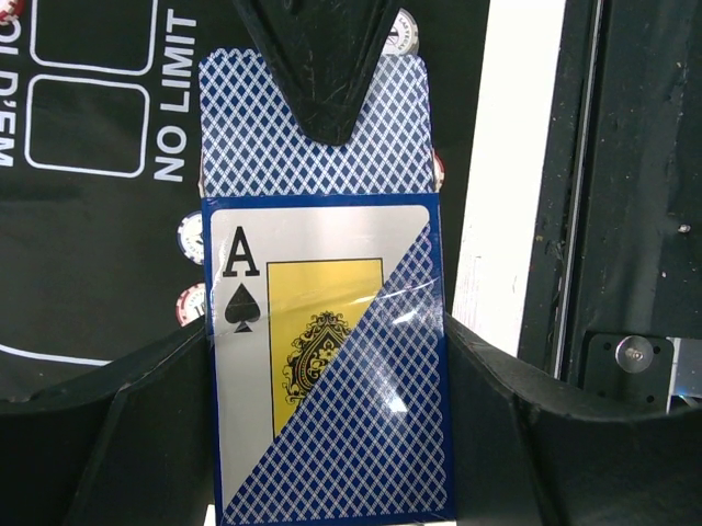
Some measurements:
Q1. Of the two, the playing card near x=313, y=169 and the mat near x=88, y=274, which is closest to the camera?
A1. The playing card.

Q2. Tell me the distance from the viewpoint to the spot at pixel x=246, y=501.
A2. 11.0 cm.

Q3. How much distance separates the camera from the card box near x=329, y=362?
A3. 11.4 cm.

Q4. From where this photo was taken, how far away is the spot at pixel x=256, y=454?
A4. 11.1 cm.

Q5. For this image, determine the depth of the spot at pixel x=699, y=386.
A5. 34.8 cm.

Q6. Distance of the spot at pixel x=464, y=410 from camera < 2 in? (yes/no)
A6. No.

